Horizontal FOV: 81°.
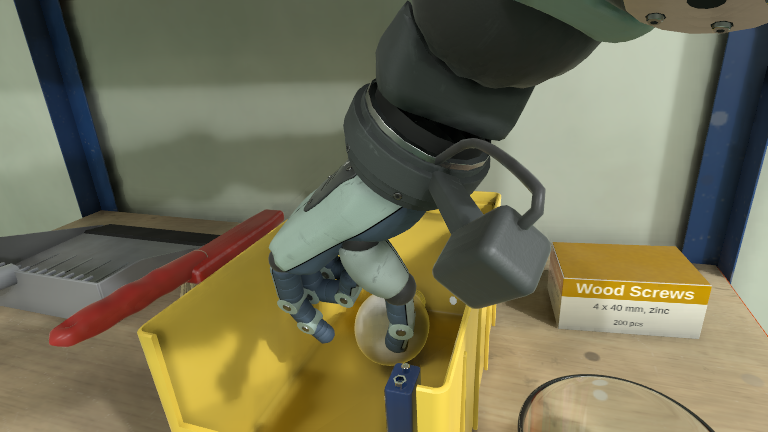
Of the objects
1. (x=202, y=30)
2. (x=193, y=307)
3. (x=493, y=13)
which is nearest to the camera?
(x=493, y=13)

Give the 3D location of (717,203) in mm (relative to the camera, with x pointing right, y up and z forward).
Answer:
(349, 13, 471)

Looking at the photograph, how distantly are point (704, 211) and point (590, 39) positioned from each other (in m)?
0.444

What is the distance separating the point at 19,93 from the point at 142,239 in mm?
384

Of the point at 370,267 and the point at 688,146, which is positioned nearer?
the point at 370,267

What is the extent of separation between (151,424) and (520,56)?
0.340 m

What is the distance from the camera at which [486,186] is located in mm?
558

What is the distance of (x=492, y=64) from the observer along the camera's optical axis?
14.0 centimetres

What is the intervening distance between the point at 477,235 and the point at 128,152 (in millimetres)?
758

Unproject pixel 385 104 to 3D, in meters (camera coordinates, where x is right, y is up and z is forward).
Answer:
(0.001, 0.043, 0.172)

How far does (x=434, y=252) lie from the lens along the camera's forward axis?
0.406m

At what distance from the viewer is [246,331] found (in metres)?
0.292

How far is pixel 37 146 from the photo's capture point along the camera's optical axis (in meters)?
0.785

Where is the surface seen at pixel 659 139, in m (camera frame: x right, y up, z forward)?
(0.293, 0.081, 0.479)

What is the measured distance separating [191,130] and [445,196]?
0.614 m

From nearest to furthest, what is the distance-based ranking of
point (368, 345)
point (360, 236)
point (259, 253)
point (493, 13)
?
point (493, 13) < point (360, 236) < point (259, 253) < point (368, 345)

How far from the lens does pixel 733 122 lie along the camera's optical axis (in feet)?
1.448

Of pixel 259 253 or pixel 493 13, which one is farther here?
pixel 259 253

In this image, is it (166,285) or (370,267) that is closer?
(370,267)

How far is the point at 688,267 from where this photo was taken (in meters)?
0.386

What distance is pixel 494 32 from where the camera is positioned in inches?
5.18

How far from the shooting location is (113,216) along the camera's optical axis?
28.89 inches

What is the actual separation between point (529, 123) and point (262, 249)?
0.350m
